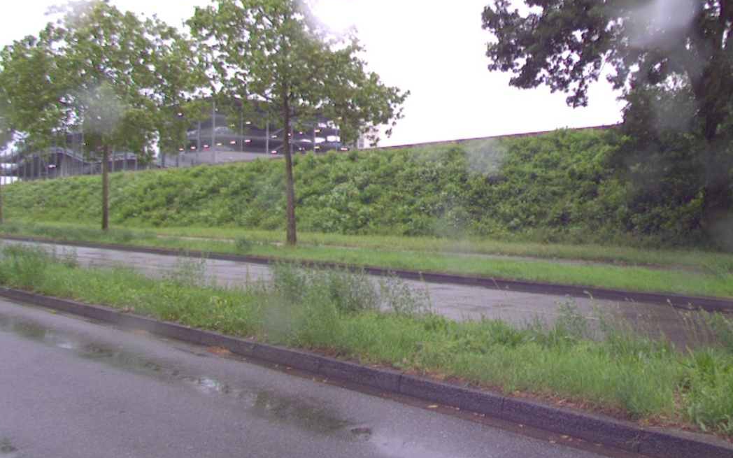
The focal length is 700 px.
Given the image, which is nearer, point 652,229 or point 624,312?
point 624,312

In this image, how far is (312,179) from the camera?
4865 centimetres

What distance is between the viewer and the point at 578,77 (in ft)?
80.5

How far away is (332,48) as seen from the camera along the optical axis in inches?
871

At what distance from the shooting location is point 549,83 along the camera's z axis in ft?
82.6

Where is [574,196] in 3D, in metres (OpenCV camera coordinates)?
(9.51, -1.43, 30.83)

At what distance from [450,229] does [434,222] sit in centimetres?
133

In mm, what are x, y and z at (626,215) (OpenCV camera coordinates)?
(10402, -492, 26841)

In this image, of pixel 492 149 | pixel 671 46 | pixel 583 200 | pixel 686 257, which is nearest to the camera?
pixel 671 46

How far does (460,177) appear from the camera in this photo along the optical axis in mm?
37369

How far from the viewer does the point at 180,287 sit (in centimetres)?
1134

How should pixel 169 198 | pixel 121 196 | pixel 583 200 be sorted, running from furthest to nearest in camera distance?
pixel 121 196
pixel 169 198
pixel 583 200

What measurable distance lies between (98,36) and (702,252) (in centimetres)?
2809

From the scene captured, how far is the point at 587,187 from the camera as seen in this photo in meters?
30.5

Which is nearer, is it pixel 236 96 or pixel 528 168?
pixel 236 96

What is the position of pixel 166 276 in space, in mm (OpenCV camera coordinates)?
(-3042, 693, 11386)

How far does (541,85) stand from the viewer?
2521cm

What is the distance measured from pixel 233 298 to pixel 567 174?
25829mm

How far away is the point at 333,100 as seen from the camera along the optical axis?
22751mm

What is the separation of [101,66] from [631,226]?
2441 centimetres

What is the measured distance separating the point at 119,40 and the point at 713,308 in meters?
30.7

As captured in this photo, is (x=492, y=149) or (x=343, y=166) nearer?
(x=492, y=149)

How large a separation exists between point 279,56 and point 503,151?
1962cm
